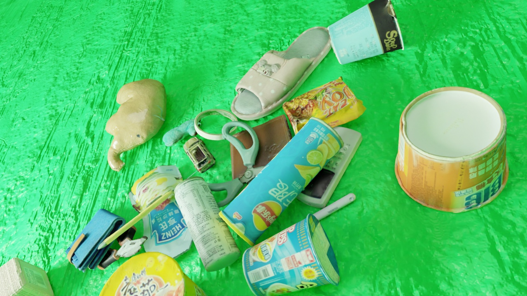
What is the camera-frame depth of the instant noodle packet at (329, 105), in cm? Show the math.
Opposite edges: (294, 131), (362, 101)
Physical size across the view ≈ 13.3 cm
Size in pixels = sqrt((362 - 294)^2 + (131 - 101)^2) = 74 px
Focal length ≈ 380 px
Distance from the camera = focal length * physical size / size in pixels = 380 * 13.3 / 74 = 68.3 cm
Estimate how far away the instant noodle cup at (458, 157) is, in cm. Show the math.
Opposite edges: (453, 86), (453, 212)
Physical size across the view ≈ 17.2 cm
Size in pixels = 212 - 86 = 126 px
Distance from the camera = focal length * physical size / size in pixels = 380 * 17.2 / 126 = 51.9 cm
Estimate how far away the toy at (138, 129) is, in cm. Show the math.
Opposite edges: (151, 79), (117, 171)
Physical size across the view ≈ 21.7 cm
Size in pixels = sqrt((151 - 117)^2 + (171 - 79)^2) = 98 px
Distance from the camera = focal length * physical size / size in pixels = 380 * 21.7 / 98 = 84.1 cm
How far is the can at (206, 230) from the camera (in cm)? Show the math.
Opposite edges: (184, 180), (225, 267)
Physical size across the view ≈ 15.3 cm
Size in pixels = sqrt((225 - 184)^2 + (267 - 180)^2) = 96 px
Distance from the camera = focal length * physical size / size in pixels = 380 * 15.3 / 96 = 60.6 cm
